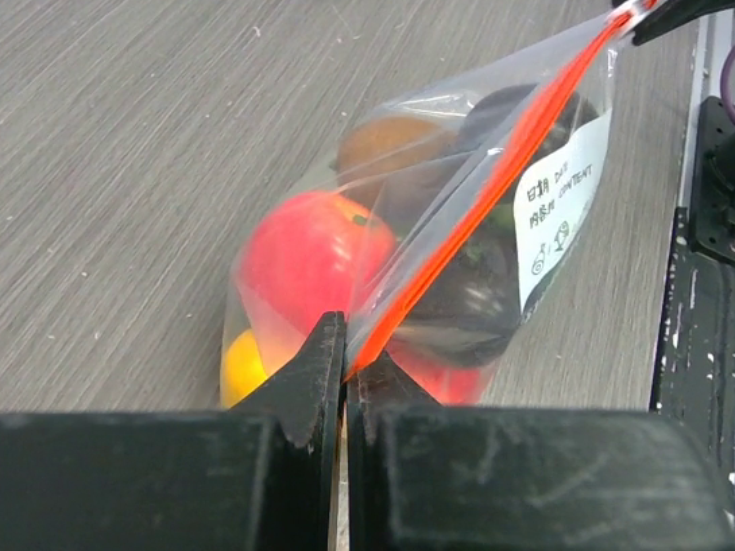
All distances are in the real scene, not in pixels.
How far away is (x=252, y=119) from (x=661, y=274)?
0.347m

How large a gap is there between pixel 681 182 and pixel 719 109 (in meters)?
0.113

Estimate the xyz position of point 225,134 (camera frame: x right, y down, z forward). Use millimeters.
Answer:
(-107, -107, 394)

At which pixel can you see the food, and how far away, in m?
[309,257], 0.234 m

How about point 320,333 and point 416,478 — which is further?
point 320,333

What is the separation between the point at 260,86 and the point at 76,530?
0.433m

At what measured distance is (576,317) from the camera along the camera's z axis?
0.392 meters

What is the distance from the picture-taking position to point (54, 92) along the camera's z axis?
377 millimetres

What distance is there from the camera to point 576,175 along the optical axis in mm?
208

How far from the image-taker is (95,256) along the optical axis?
329mm

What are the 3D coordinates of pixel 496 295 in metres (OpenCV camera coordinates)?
(0.050, 0.008, 0.205)

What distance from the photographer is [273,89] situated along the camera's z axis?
16.71 inches

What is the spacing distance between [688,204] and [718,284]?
0.262ft

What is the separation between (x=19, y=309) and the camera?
0.305 meters

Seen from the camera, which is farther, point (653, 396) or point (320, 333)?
point (653, 396)

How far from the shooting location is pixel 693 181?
19.06 inches

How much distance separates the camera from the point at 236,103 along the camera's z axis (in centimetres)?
41.0
